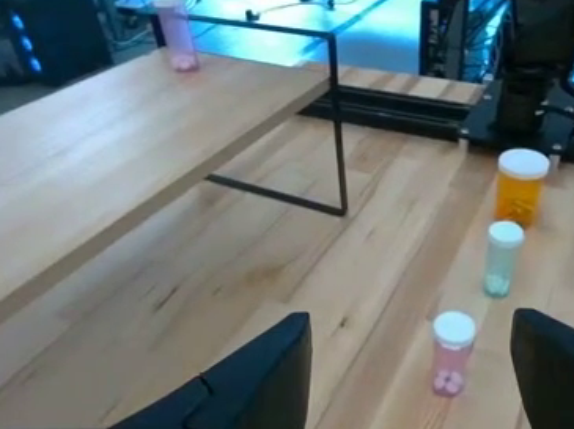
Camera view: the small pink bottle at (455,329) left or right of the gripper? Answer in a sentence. Compared with the jaws, the small pink bottle at (455,329) is off to the right.
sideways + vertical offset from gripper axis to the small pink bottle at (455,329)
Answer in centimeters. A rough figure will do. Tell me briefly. Go 5 cm right and 10 cm down.
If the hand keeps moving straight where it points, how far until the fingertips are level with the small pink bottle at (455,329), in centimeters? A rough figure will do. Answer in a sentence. The gripper's remaining advance to be level with the small pink bottle at (455,329) is 19 cm.
